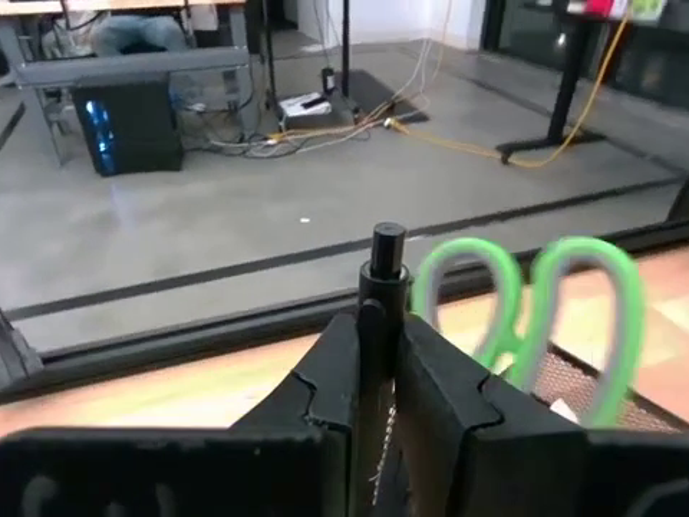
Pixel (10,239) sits 2030 mm from the camera.
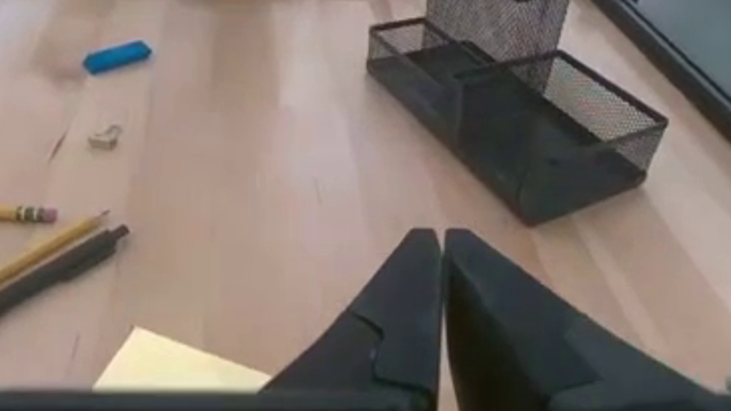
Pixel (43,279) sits 333 mm from the camera.
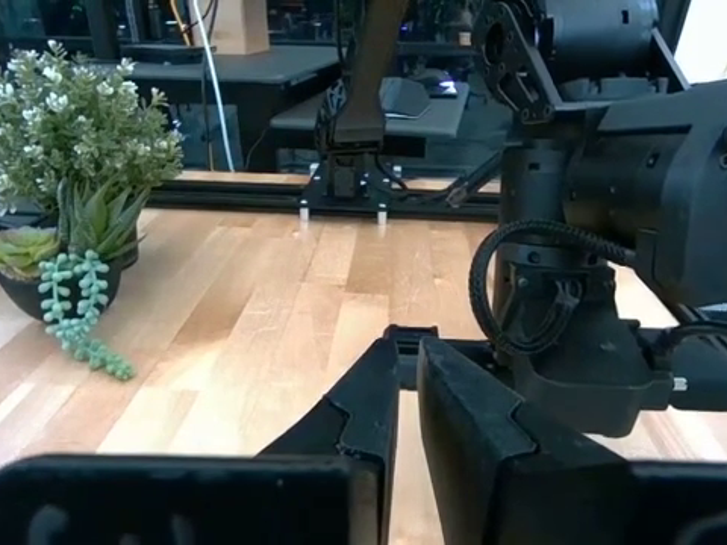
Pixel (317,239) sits 628 mm from the camera.
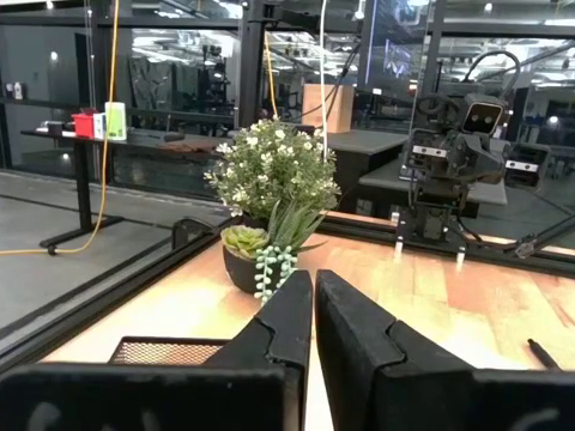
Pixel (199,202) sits 3967 mm from the camera.
